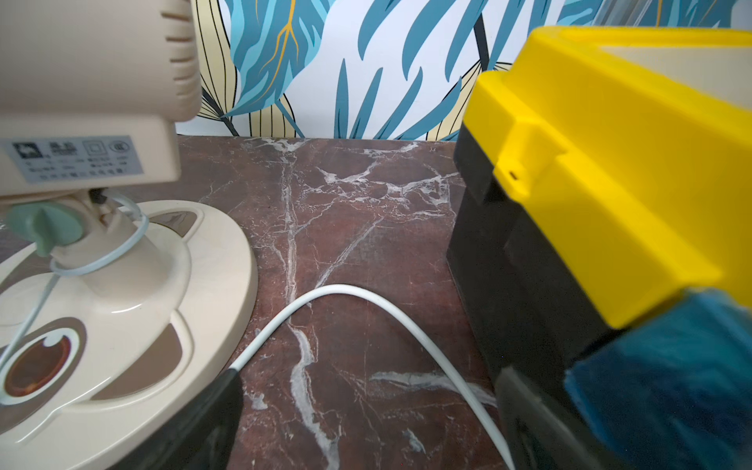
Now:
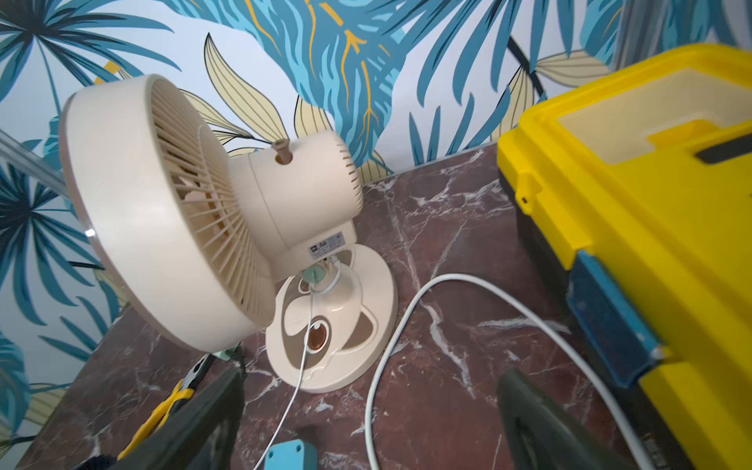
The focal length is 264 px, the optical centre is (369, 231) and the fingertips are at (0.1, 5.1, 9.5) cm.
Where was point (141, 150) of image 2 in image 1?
out of view
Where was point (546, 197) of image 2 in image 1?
[581, 165]
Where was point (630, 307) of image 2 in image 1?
out of view
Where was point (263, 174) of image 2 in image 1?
out of view
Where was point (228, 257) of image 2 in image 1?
out of view
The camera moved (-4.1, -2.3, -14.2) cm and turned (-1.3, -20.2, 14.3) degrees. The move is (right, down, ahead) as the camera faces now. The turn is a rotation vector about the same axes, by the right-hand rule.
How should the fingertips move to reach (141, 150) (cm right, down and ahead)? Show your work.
Same point in image 1: out of view, so can't triangulate
Depth ≈ 15.6 cm
Right of the camera ≈ -13.5 cm
Down from the camera ≈ -4.5 cm
From the fingertips = (right, down, depth) − fingertips = (-13.5, -4.5, 15.6) − (0.1, 5.1, 9.5) = (-13.6, -9.6, 6.1) cm
Between the fingers? no
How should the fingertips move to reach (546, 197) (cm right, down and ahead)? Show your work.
Same point in image 1: (581, 165)
Lens distortion: small
Corrected for the turn = (581, 165) rotated by (1.3, 20.2, -14.3) degrees = (767, 34)
Shift in x = 767 − 546 = 221 px
Pixels from centre = 767 − 369 = 398 px
Depth = (focal length × move right − pixels from centre × move ahead) ÷ shift = (264 × (-4.1) − 398 × (-14.2)) ÷ 221 = (-1082.4 − (-5651.6)) ÷ 221 = 4569.2 ÷ 221 = 20.7 cm
Right of the camera ≈ 14.0 cm
Down from the camera ≈ -2.4 cm
From the fingertips = (right, down, depth) − fingertips = (14.0, -2.4, 20.7) − (0.1, 5.1, 9.5) = (13.9, -7.5, 11.2) cm
Between the fingers? no
